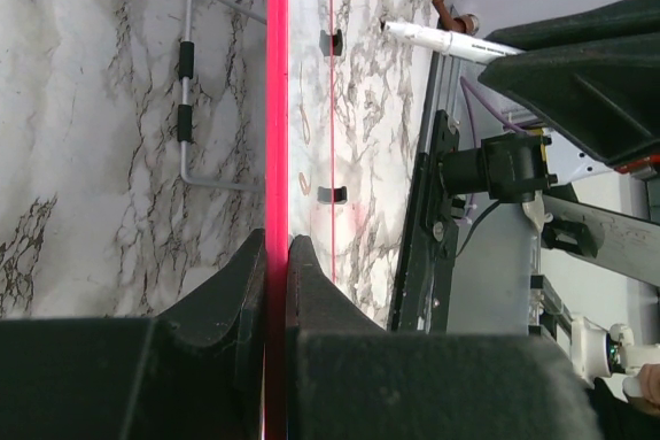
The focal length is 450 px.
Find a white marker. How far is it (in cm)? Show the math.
Location: (455, 44)
Opposite edges: (382, 26), (500, 56)
Span in pixels = sqrt((500 - 382)^2 + (56 - 26)^2) = 122 px
Actual span ≈ 5.3 cm
Distance from the camera = focal length * actual span / span in pixels = 450 * 5.3 / 122 = 19.5 cm
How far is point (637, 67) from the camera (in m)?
0.178
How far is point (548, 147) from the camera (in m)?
0.539
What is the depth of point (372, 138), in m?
0.528
